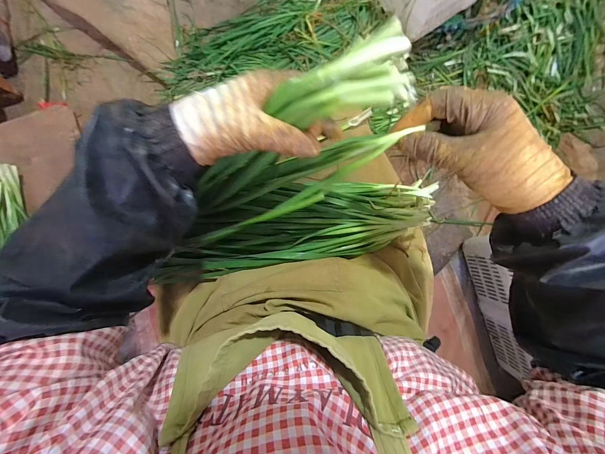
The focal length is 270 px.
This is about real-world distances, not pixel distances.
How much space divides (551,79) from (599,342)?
0.919 m

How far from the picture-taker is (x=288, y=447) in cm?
15.0

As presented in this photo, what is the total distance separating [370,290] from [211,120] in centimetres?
26.2

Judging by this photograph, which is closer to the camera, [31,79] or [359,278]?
[359,278]

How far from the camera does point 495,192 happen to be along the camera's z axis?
0.213m

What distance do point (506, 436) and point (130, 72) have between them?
115.8 centimetres

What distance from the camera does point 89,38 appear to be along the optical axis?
0.863m

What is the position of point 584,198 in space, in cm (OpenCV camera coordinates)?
(20.2, -2.0, 19.7)

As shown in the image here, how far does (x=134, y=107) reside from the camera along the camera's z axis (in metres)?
0.199

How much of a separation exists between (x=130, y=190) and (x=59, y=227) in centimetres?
5.4

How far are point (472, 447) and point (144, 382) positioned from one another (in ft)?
0.767

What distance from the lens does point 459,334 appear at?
78.2 cm

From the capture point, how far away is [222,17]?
0.868 meters

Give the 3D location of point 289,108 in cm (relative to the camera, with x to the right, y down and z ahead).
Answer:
(-1.0, -9.4, 21.6)

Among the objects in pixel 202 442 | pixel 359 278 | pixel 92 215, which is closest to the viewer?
pixel 202 442

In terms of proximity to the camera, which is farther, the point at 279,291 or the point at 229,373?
the point at 279,291

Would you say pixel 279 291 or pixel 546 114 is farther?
pixel 546 114

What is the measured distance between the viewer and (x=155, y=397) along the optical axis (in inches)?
8.69

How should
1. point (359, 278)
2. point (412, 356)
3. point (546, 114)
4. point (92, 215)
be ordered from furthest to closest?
1. point (546, 114)
2. point (359, 278)
3. point (412, 356)
4. point (92, 215)

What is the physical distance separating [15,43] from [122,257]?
3.823 ft

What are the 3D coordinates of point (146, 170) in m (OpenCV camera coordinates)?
(-0.113, -0.040, 0.196)

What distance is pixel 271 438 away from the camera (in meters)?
0.153

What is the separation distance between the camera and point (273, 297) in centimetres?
32.0
